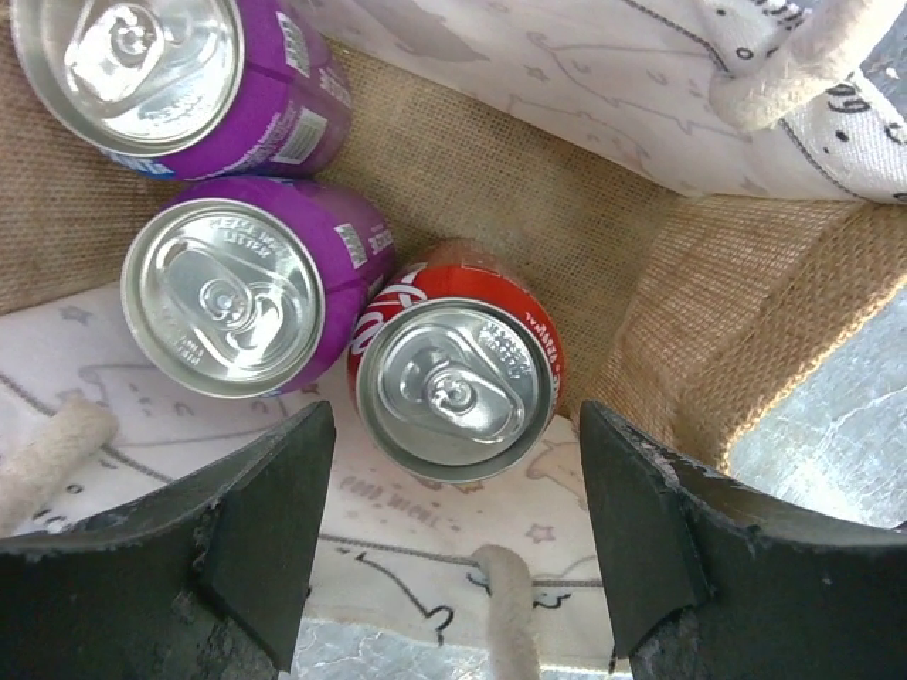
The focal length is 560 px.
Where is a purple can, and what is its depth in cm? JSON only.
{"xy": [248, 291], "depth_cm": 14.2}
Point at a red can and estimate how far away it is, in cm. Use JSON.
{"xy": [458, 371], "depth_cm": 14.9}
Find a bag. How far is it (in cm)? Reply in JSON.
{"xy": [567, 211], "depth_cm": 24.6}
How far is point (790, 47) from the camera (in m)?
0.095
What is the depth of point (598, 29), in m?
0.125
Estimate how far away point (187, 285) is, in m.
0.143
